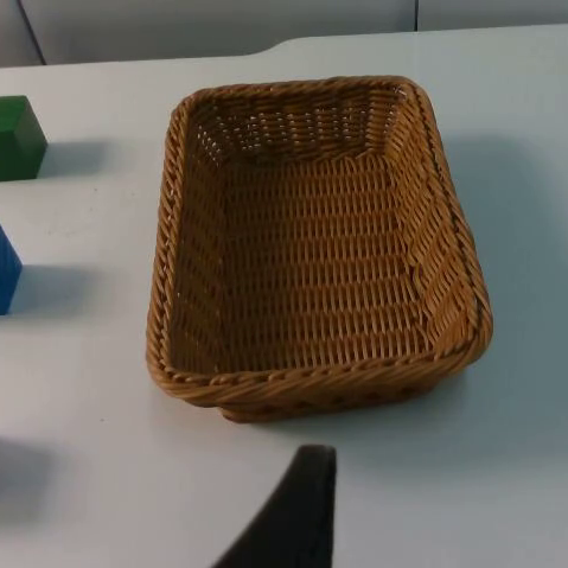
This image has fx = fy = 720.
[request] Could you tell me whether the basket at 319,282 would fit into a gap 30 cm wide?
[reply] yes
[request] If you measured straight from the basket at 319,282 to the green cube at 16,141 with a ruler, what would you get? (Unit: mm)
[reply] 279
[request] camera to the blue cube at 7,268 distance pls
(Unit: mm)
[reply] 515
